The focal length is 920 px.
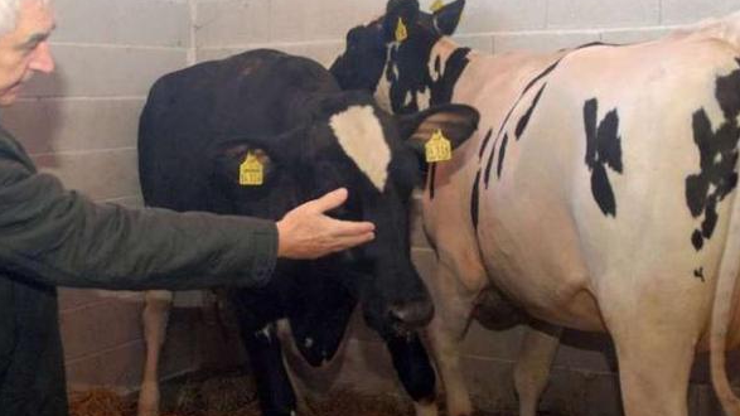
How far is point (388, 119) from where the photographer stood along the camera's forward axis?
3.04m

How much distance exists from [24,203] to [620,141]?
1.53 m

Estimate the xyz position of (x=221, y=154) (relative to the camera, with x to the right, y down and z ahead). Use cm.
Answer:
(-49, -17, 300)

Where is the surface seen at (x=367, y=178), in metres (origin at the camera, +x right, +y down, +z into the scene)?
(-0.01, -0.09, 2.86)

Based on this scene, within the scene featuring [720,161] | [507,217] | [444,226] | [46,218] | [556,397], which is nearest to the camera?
[46,218]

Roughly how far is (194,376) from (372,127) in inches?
96.7

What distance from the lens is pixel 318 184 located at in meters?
2.95

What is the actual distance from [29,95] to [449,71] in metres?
1.83

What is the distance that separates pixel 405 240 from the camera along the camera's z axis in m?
2.89

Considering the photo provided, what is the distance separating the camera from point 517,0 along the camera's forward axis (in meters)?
4.10

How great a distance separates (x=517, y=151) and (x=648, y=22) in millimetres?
1288

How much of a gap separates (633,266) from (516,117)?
2.42 feet

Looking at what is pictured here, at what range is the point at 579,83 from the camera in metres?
2.69

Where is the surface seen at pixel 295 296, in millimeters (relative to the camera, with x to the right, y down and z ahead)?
(-273, 326, 3378)

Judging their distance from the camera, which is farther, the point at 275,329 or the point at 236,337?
the point at 236,337

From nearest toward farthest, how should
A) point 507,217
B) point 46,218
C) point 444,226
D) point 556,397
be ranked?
point 46,218 → point 507,217 → point 444,226 → point 556,397

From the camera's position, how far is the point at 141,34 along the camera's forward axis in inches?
183

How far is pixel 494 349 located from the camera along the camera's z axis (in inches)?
173

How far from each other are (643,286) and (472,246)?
3.64 ft

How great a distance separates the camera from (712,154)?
2.38 metres

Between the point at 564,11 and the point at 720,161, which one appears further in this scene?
the point at 564,11

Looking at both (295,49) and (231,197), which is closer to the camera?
(231,197)

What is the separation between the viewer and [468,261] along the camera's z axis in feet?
11.6
